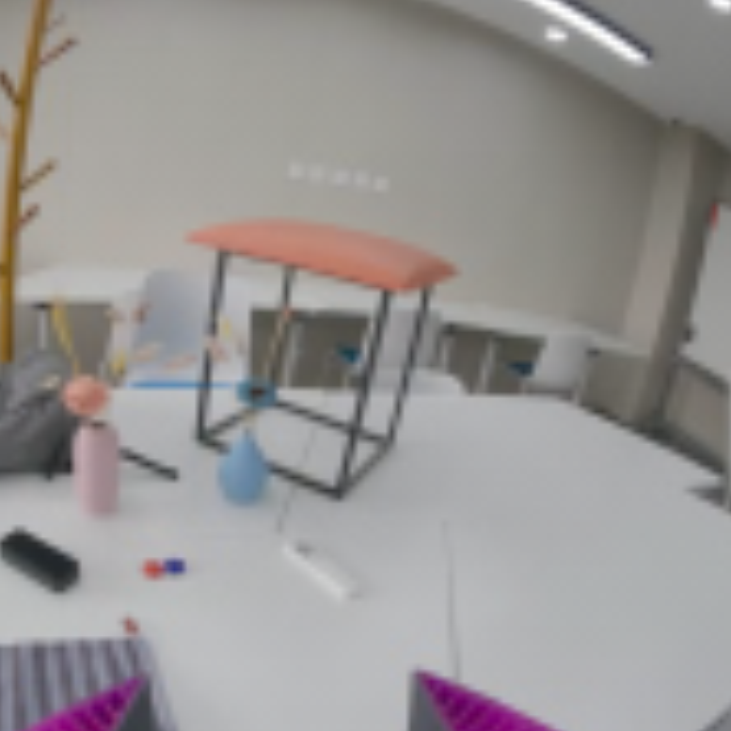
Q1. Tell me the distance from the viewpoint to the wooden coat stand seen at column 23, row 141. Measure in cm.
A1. 118.4

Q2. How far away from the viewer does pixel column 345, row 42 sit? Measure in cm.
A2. 285.2

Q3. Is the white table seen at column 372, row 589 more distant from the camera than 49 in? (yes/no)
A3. No

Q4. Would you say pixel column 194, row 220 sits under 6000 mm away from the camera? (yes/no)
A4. Yes

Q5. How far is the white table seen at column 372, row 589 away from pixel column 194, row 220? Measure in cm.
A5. 248.1

